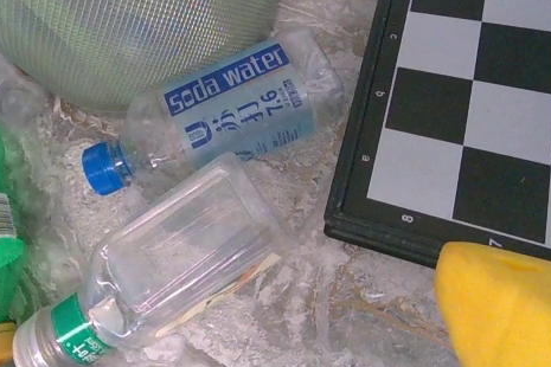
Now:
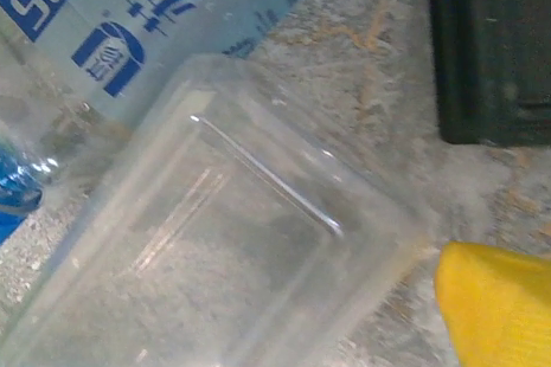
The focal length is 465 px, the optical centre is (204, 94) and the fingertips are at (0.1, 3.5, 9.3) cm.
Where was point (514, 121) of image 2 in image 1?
[337, 216]
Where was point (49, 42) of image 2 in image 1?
[178, 119]
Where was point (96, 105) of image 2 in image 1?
[185, 149]
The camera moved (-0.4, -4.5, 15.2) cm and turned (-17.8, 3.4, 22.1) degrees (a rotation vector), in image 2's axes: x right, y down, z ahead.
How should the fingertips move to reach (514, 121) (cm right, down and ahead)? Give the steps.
In image 1: (337, 216)
Lens distortion: small
Corrected for the turn = (337, 216) rotated by (17.8, -3.4, -22.1) degrees = (314, 20)
Disparity in x = 314 - 514 = -200 px
Pixels from centre = 314 - 204 = 110 px
Depth = (focal length · move right - pixels from centre · move ahead) / disparity = (465 · (-0.4) - 110 · 15.2) / (-200) = (-186 - 1672) / (-200) = -1858 / (-200) = 9.3 cm
Right of the camera = (x - centre x) · depth / focal length = (514 - 204) · 9.3 / 465 = 6.2 cm
Down from the camera = (y - centre y) · depth / focal length = (121 - 94) · 9.3 / 465 = 0.5 cm
From the fingertips = (right, down, depth) - fingertips = (6.2, 0.5, 9.3) - (0.1, 3.5, 9.3) = (6.1, -3.0, 0.0) cm
Is that point where the fingertips would close? no
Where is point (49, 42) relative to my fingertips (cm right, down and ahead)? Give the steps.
In image 1: (178, 119)
Lens distortion: small
Corrected for the turn = (178, 119) rotated by (17.8, -3.4, -22.1) degrees = (133, -11)
Disparity in x = 133 - 49 = 84 px
Pixels from centre = 133 - 204 = -71 px
Depth = (focal length · move right - pixels from centre · move ahead) / disparity = (465 · (-0.4) - (-71) · 15.2) / 84 = (-186 - (-1079.2)) / 84 = 893.2 / 84 = 10.6 cm
Right of the camera = (x - centre x) · depth / focal length = (49 - 204) · 10.6 / 465 = -3.5 cm
Down from the camera = (y - centre y) · depth / focal length = (42 - 94) · 10.6 / 465 = -1.2 cm
From the fingertips = (right, down, depth) - fingertips = (-3.5, -1.2, 10.6) - (0.1, 3.5, 9.3) = (-3.6, -4.7, 1.3) cm
Is that point where the fingertips would close? no
